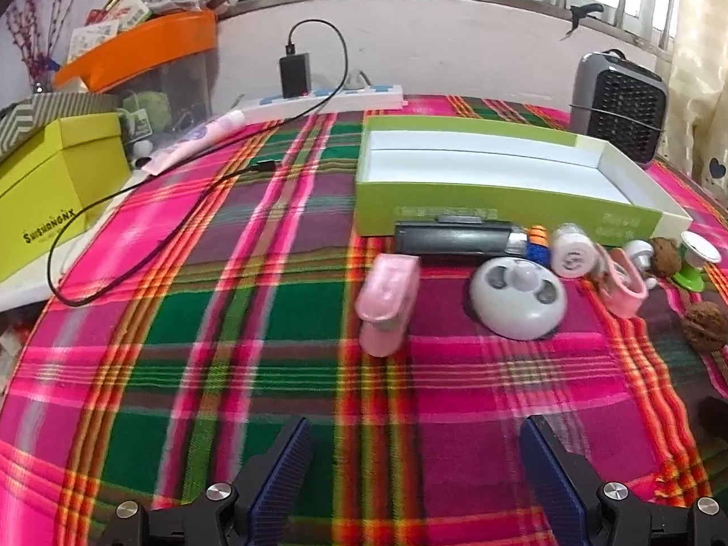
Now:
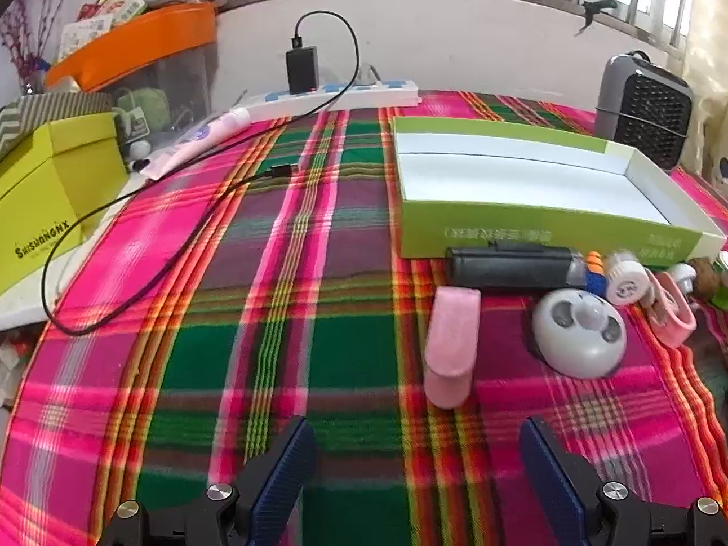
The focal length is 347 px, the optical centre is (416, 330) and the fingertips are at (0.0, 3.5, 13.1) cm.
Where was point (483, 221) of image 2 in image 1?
[432, 199]
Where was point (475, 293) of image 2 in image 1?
[412, 258]
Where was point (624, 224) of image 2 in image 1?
[577, 203]
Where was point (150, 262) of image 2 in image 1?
[145, 244]
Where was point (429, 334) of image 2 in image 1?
[365, 292]
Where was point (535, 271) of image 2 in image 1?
[474, 240]
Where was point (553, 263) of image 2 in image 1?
[492, 233]
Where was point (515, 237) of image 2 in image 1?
[462, 214]
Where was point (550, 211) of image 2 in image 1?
[499, 189]
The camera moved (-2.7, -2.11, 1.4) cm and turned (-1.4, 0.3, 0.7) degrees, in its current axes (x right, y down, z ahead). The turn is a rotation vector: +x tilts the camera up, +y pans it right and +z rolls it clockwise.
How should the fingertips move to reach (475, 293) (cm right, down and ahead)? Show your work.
Same point in image 1: (412, 258)
Lens distortion: small
Without the rotation = (412, 258) rotated by (1.4, -0.3, -0.7) degrees = (409, 249)
Disparity in x = 409 − 475 = -66 px
Pixels from centre = 409 − 416 = -7 px
Depth = (focal length × move right − pixels from centre × move ahead) ÷ disparity = (347 × (-2.7) − (-7) × 1.4) ÷ (-66) = (-936.9 − (-9.8)) ÷ (-66) = -927.1 ÷ (-66) = 14.0 cm
Right of the camera = (x − centre x) × depth ÷ focal length = (475 − 416) × 14.0 ÷ 347 = 2.4 cm
Down from the camera = (y − centre y) × depth ÷ focal length = (293 − 330) × 14.0 ÷ 347 = -1.5 cm
Offset = (right, down, depth) − fingertips = (2.4, -1.5, 14.0) − (0.0, 3.5, 13.1) = (2.4, -5.0, 0.9) cm
Between the fingers? no
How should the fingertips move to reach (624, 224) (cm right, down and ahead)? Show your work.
Same point in image 1: (577, 203)
Lens distortion: too large to triangulate
Depth ≈ 16.4 cm
Right of the camera ≈ 11.7 cm
Down from the camera ≈ -6.0 cm
Offset = (right, down, depth) − fingertips = (11.7, -6.0, 16.4) − (0.0, 3.5, 13.1) = (11.7, -9.5, 3.3) cm
Between the fingers? no
